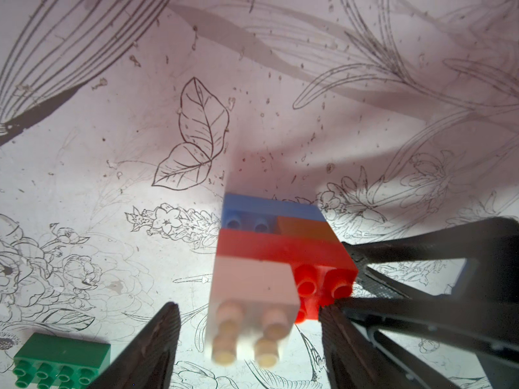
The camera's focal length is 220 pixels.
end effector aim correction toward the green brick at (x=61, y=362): 0.154m left, 0.106m down
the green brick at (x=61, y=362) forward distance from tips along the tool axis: 0.037m
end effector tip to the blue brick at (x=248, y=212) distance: 0.051m
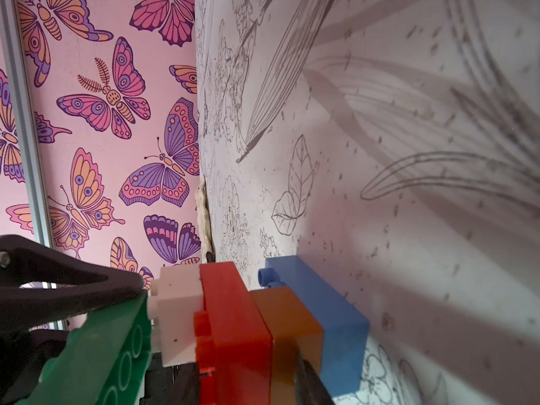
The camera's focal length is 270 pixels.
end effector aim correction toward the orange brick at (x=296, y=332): 0.017m right, 0.013m up
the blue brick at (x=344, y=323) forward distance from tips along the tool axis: 0.012m
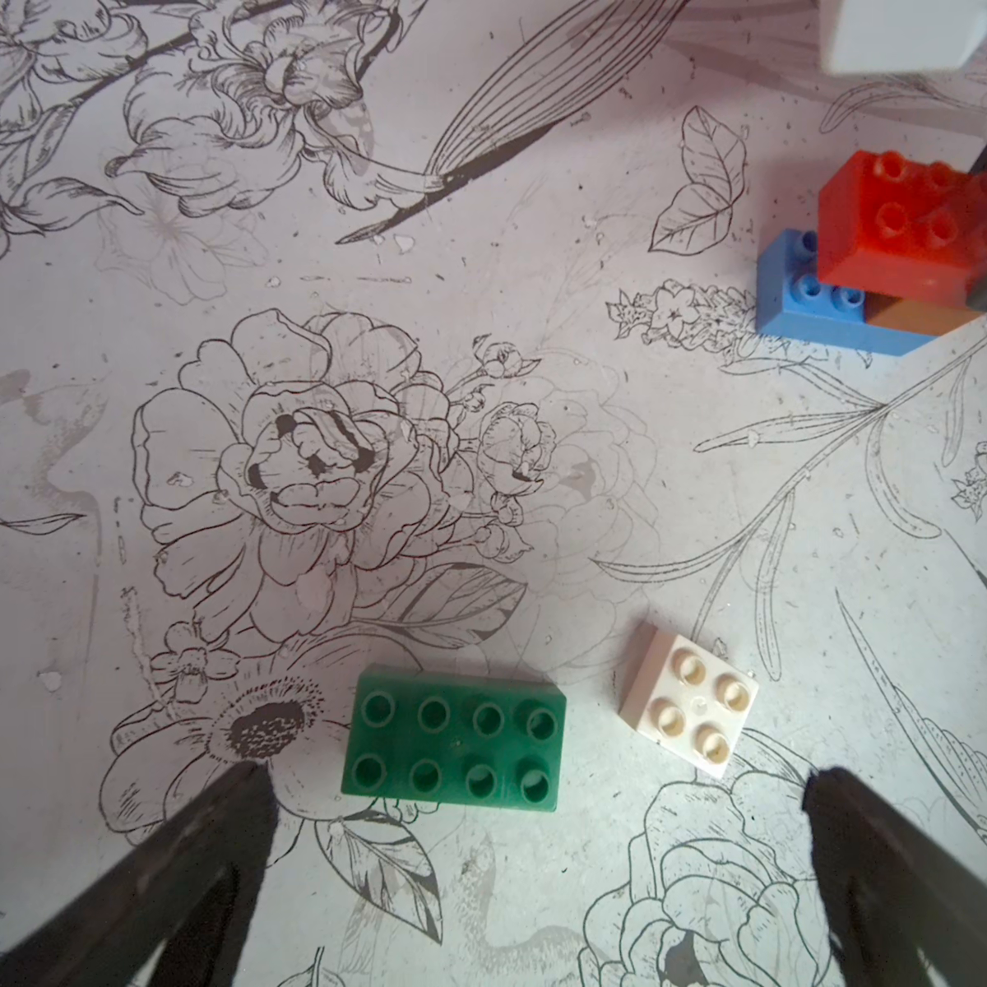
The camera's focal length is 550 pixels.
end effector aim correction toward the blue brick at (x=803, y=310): 0.094m right, 0.050m up
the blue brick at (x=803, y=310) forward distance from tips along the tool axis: 0.144m
